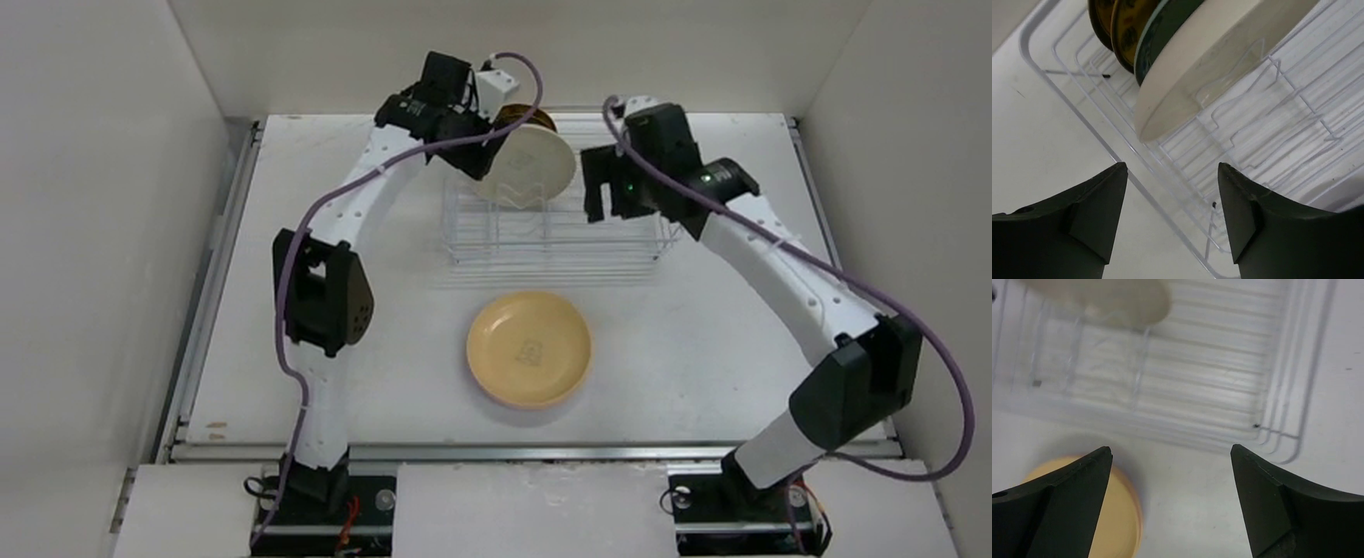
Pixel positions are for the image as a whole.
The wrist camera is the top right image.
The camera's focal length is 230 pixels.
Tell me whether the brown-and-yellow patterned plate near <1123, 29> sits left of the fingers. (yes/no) Yes
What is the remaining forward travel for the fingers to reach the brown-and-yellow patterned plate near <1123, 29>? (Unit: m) 0.113
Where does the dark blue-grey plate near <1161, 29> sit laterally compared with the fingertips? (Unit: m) 0.006 left
